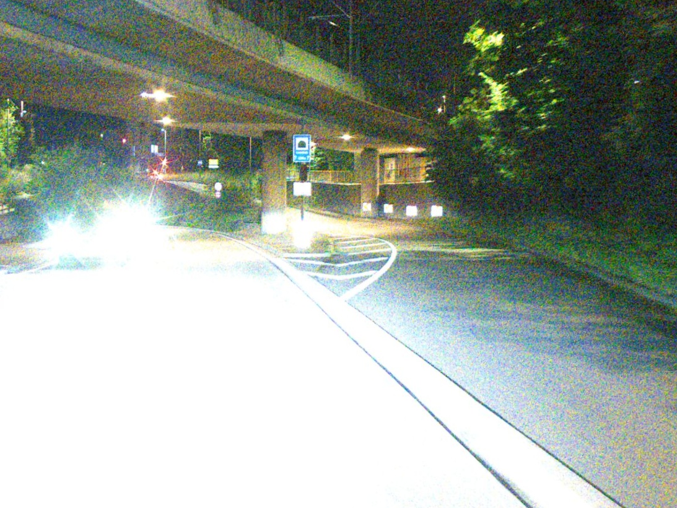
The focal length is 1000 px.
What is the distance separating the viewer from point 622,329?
13.0 metres

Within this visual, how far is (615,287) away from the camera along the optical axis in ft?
63.3

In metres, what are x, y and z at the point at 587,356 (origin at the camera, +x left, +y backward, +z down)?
(-2.58, -10.72, 1.01)

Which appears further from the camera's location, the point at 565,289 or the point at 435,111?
the point at 435,111

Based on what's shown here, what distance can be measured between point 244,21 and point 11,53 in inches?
376

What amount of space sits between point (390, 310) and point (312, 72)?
25.4 metres

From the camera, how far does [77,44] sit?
24146 mm

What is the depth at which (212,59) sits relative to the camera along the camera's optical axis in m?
31.8

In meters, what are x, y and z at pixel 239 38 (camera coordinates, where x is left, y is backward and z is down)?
(3.03, -30.30, -6.30)

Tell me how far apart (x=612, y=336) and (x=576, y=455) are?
20.0ft

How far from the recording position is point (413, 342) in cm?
1149

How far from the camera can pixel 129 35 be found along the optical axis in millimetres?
26237

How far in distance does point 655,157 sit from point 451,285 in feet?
16.1

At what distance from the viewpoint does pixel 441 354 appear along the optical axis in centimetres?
1063

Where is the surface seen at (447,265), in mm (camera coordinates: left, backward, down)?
(-2750, -25814, 267)

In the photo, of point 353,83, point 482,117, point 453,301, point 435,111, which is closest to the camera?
point 453,301

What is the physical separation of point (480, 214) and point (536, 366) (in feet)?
125

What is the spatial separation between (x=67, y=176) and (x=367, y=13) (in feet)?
91.2

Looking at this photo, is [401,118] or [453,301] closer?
[453,301]

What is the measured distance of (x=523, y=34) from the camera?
98.8 ft

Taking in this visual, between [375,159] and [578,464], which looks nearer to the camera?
[578,464]

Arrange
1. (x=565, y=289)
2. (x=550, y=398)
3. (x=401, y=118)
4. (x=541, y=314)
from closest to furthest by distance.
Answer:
(x=550, y=398)
(x=541, y=314)
(x=565, y=289)
(x=401, y=118)

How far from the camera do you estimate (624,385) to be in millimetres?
8919
